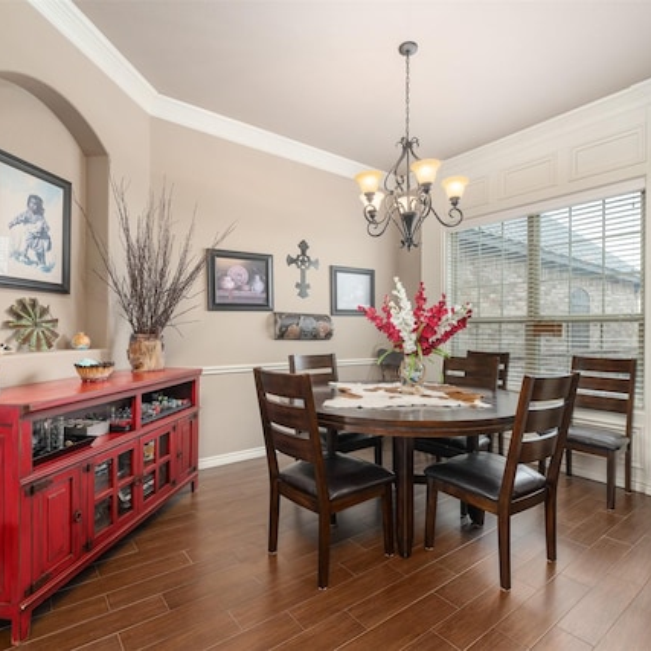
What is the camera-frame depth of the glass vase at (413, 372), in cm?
258.2
